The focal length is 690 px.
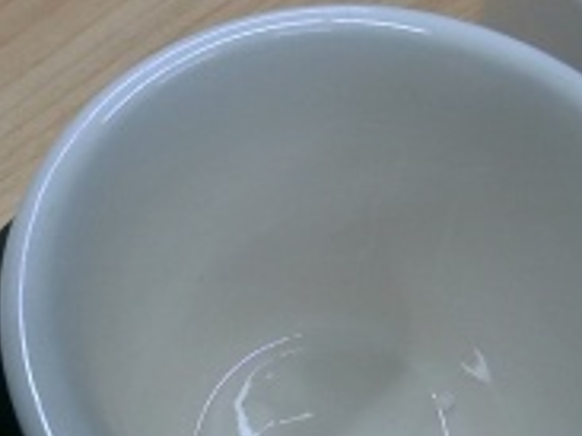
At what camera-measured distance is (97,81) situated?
16.4cm

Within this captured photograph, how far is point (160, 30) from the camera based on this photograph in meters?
0.176

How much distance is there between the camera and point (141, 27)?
0.579 ft

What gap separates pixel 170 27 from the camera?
177 millimetres
